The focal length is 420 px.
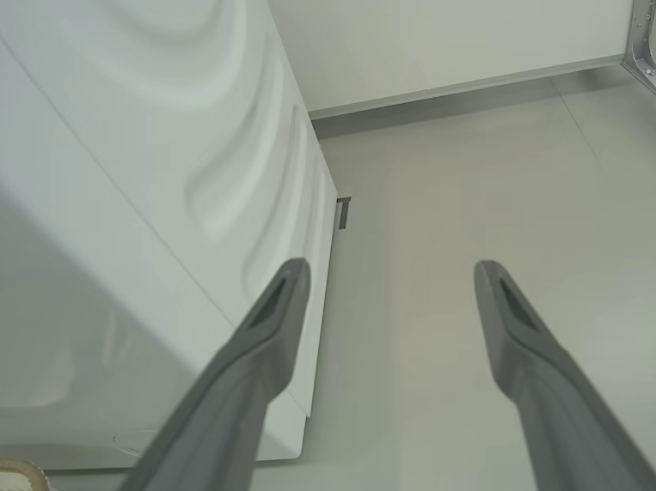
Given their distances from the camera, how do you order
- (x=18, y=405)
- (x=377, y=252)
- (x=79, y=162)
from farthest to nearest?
(x=377, y=252) → (x=18, y=405) → (x=79, y=162)

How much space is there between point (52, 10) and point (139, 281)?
0.149 metres

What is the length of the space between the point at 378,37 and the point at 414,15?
0.225 ft

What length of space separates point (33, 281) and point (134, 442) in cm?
23.8

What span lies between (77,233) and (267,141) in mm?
269

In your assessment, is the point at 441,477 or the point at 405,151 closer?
the point at 441,477

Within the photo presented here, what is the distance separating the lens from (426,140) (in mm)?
801

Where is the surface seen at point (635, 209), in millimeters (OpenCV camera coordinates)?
(422, -49, 539)

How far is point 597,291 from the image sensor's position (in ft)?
1.572

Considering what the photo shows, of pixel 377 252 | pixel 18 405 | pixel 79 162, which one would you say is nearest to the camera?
pixel 79 162

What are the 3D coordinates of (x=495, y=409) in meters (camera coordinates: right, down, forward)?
(0.172, 0.170, 0.427)

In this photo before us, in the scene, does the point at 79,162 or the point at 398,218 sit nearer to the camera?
the point at 79,162

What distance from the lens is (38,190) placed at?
0.206m

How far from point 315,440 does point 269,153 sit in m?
0.315

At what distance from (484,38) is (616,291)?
18.39 inches

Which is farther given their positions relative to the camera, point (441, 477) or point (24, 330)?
point (441, 477)

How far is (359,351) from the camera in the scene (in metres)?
0.526

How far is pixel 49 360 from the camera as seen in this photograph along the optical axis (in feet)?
0.977

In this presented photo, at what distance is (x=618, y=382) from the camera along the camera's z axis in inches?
15.91

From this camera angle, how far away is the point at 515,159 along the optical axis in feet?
2.256

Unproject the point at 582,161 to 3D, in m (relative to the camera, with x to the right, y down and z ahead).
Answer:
(0.405, -0.134, 0.634)

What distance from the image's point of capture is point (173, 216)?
0.297 metres

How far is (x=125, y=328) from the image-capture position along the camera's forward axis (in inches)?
10.44
